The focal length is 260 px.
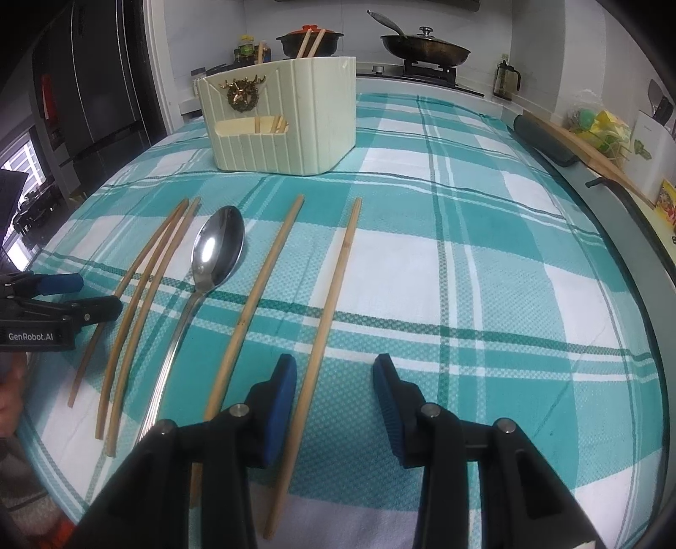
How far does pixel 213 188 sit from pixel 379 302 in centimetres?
21.2

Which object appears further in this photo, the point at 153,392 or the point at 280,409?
the point at 153,392

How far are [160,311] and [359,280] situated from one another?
133 mm

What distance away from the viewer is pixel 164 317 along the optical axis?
0.142 meters

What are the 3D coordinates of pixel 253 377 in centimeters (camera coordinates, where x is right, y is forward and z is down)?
(-4.0, 12.0, 4.2)

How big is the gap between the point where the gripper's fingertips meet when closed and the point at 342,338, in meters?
0.013

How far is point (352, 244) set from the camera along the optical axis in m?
0.177

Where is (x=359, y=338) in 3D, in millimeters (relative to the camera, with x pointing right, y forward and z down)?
(14, 134, 24)

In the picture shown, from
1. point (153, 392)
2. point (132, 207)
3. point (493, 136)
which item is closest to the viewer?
point (153, 392)

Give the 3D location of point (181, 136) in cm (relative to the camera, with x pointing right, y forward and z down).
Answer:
(-34.7, 43.7, -35.6)

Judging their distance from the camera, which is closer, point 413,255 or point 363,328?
point 363,328

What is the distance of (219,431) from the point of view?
6.0cm

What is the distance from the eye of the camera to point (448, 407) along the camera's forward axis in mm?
107

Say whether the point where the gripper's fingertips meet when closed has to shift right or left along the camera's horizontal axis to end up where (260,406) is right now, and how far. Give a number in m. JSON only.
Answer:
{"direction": "left", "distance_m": 0.024}

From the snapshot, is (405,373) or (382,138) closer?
(405,373)

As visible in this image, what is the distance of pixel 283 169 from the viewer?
0.242 m

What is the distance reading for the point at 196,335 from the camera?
5.31 inches

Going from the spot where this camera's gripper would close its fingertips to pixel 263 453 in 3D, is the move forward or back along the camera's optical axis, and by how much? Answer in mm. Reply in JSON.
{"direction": "back", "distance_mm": 71}

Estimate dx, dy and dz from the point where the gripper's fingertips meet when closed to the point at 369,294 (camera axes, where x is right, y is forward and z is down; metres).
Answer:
(0.020, 0.021, -0.035)

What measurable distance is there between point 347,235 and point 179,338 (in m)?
0.132

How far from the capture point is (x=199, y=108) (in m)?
0.614

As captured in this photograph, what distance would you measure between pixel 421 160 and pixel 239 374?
0.291m

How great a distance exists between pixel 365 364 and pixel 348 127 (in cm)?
25.5

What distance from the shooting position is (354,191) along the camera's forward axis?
0.221 meters

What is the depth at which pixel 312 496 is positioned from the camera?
8.4cm

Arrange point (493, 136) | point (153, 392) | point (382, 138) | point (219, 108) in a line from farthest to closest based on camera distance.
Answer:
point (493, 136)
point (382, 138)
point (219, 108)
point (153, 392)

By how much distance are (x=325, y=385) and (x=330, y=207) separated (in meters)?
0.144
